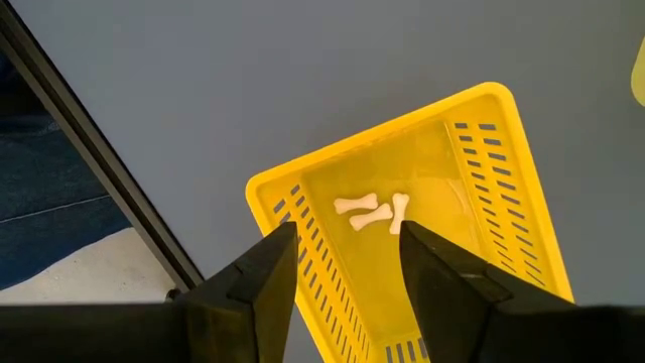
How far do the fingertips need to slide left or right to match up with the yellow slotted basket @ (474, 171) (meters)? Right by 0.070 m.
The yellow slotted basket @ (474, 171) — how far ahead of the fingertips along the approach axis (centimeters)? About 6.8 cm.
